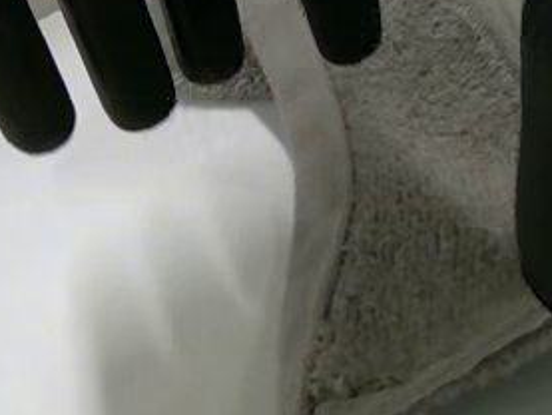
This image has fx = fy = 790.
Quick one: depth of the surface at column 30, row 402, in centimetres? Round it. approx. 21 centimetres
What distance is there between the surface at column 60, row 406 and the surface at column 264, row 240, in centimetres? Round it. approx. 7 centimetres
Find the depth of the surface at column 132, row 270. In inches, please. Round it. approx. 9 inches
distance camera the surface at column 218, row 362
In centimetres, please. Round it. approx. 19 centimetres
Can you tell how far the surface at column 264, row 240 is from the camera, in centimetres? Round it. approx. 22 centimetres
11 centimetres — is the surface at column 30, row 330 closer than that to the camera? no
